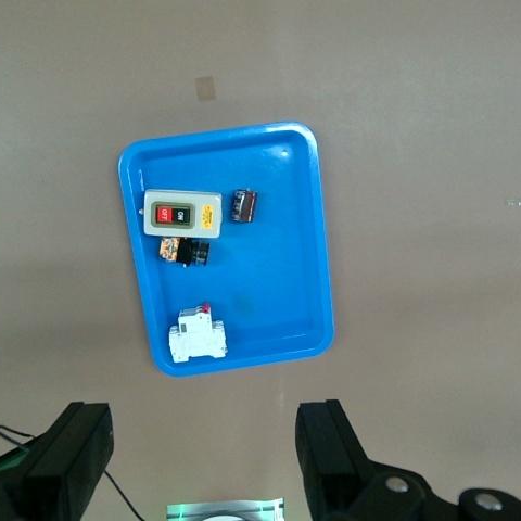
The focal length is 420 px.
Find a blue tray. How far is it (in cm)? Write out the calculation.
Pixel: (263, 279)
Edge pixels: (214, 132), (245, 366)
Span in pixels = √((245 − 214)² + (366 − 132)²) = 236 px
Physical span ≈ 32.9 cm
Depth = focal length × physical span ÷ span in pixels = 420 × 32.9 ÷ 236 = 58.6 cm
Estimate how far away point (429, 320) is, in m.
0.643
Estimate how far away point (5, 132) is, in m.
0.554
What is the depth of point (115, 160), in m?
0.569
